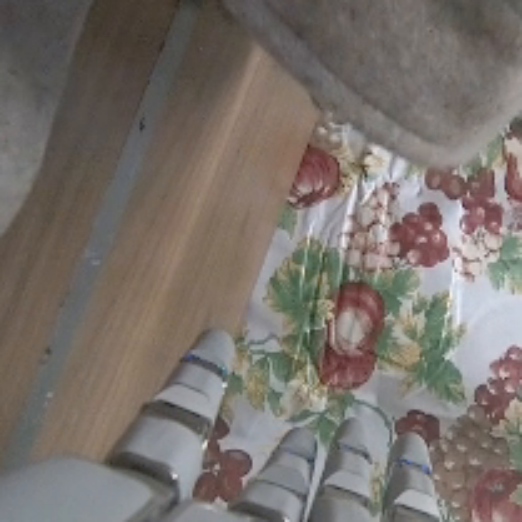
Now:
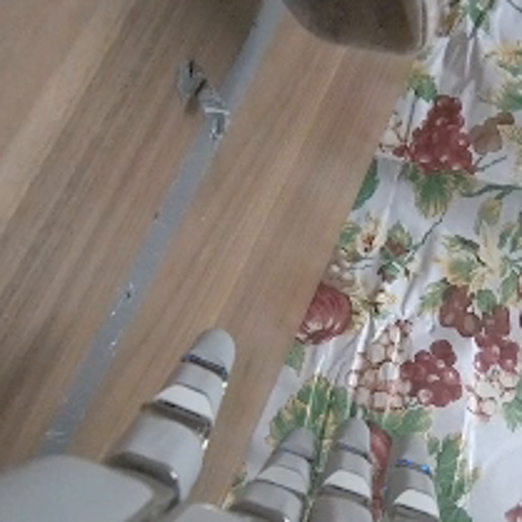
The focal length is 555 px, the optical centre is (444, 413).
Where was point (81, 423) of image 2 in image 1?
[113, 250]
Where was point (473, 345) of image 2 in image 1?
[459, 208]
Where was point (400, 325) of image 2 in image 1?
[388, 188]
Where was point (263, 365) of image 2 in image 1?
[258, 225]
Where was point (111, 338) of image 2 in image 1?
[132, 171]
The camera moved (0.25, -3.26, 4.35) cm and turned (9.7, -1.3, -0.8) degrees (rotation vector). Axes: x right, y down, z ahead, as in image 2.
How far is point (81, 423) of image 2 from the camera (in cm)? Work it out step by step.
Match in image 1: (113, 250)
Lens distortion: small, but non-square pixels can throw off triangulation
Estimated depth: about 24.1 cm
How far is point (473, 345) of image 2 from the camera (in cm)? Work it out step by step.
Match in image 1: (459, 208)
Lens distortion: small, but non-square pixels can throw off triangulation
Estimated depth: about 52.9 cm
